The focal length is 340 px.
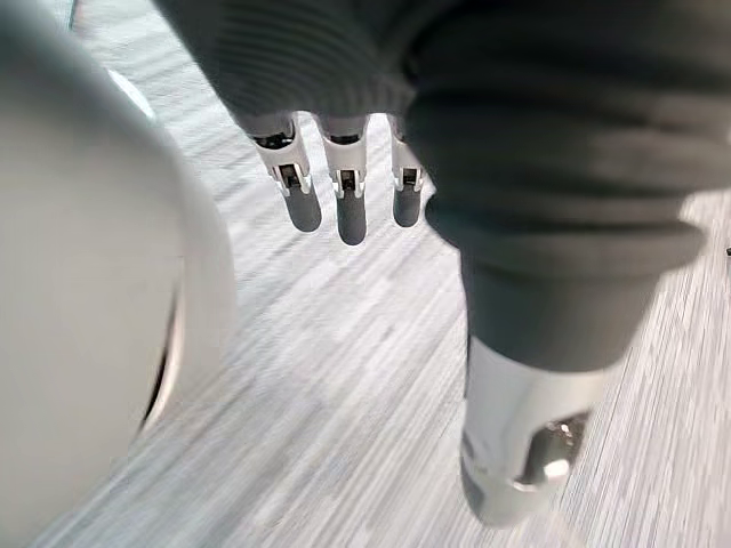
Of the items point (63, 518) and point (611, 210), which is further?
point (63, 518)

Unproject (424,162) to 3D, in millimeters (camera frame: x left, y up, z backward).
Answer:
(-9, 24, -67)

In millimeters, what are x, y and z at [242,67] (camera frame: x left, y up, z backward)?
(27, 43, -70)

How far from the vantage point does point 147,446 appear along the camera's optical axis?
18.58 inches

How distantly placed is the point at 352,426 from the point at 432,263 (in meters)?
0.403

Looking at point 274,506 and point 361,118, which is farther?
point 274,506

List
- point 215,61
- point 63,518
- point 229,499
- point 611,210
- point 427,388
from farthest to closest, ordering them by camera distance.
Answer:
point 427,388 > point 229,499 > point 63,518 > point 215,61 > point 611,210

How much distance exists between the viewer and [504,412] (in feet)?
0.272

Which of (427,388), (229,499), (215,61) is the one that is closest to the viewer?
(215,61)

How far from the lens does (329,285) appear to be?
0.658 metres

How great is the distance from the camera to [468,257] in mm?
60

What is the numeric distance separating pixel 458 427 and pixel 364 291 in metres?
0.411

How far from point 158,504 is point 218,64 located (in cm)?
58.8

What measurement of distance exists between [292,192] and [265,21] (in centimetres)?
8.2

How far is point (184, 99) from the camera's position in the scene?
54.1 cm

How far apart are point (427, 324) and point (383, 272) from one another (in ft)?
0.558

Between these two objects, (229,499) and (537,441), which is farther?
(229,499)

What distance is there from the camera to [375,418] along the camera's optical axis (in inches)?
27.21

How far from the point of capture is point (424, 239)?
0.816m

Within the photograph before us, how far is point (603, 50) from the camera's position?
0.128 ft

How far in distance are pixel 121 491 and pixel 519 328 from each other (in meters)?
0.592

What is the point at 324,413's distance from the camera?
0.629 meters

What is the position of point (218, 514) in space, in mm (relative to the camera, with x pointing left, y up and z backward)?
(232, -340, -514)
